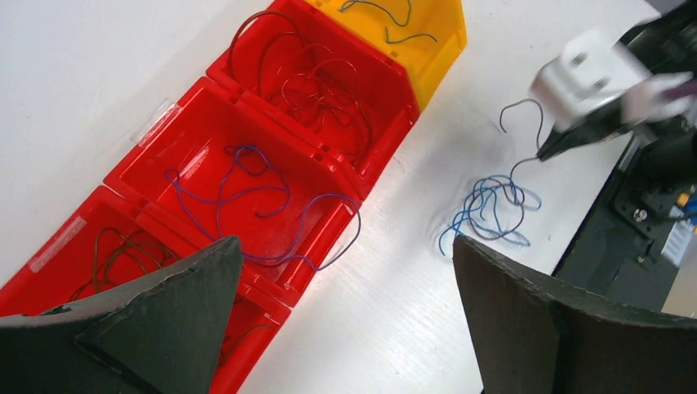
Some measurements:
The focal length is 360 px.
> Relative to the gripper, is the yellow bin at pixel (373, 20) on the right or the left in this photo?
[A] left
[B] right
[B] right
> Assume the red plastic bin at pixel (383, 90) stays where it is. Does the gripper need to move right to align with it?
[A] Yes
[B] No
[A] Yes
